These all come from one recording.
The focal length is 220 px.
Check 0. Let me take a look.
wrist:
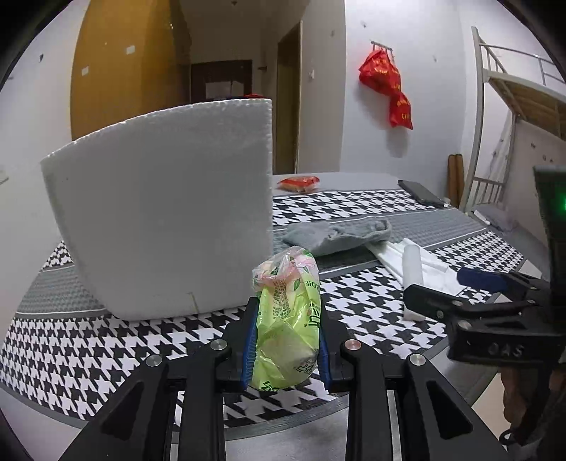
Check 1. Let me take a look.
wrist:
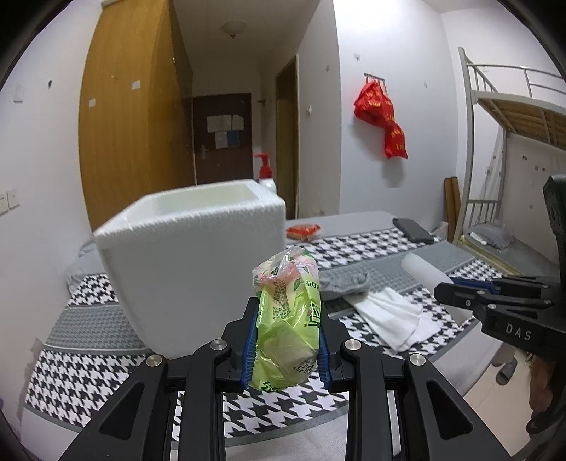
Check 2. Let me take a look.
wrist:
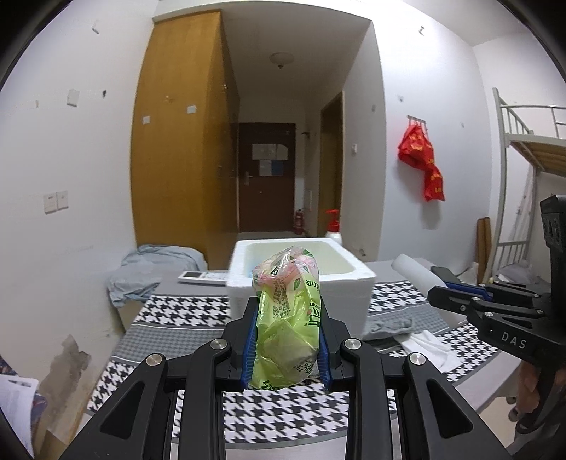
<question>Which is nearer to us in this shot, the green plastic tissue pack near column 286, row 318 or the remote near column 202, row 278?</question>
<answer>The green plastic tissue pack is closer to the camera.</answer>
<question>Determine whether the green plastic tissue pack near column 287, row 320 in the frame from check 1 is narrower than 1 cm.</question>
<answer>no</answer>
